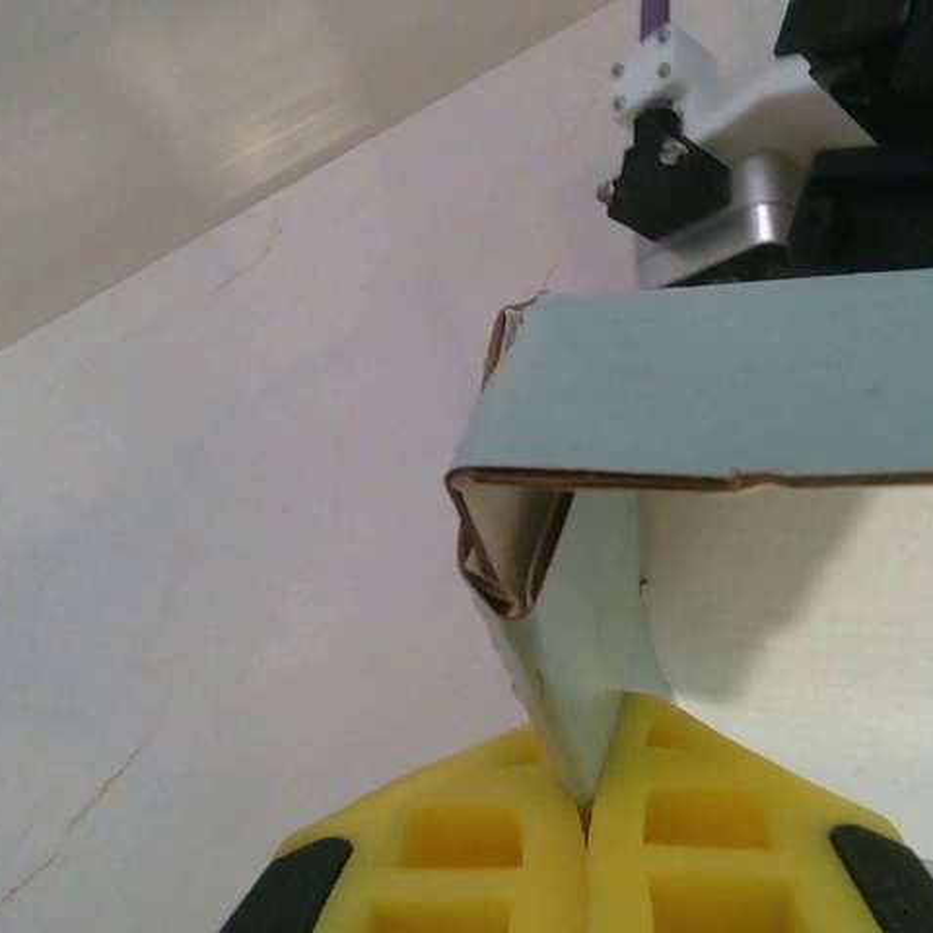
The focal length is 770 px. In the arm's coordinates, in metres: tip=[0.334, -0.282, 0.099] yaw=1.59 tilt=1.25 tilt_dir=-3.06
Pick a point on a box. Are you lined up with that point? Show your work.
Box: at (869, 389)
Going straight down, the gripper lands at: (591, 749)
Gap right in the picture ~ 0.031 m
Gap up in the picture ~ 0.000 m
Picture right, in the arm's axes = (cos(yaw), sin(yaw)) = (cos(1.59), sin(1.59)) = (-0.019, 1.000)
Picture up, in the arm's axes = (-sin(yaw), cos(yaw)) = (-1.000, -0.019)
Move = gap right * picture right + gap up * picture up = 0.031 * (-0.019, 1.000) + 0.000 * (-1.000, -0.019) = (-0.001, 0.031) m
New position = tip + move = (0.334, -0.282) + (-0.001, 0.031) = (0.333, -0.251) m
Length of the move = sqrt((-0.001)**2 + 0.031**2) = 0.031 m
Lined up (within 0.02 m)? 0.031 >= 0.02, so no
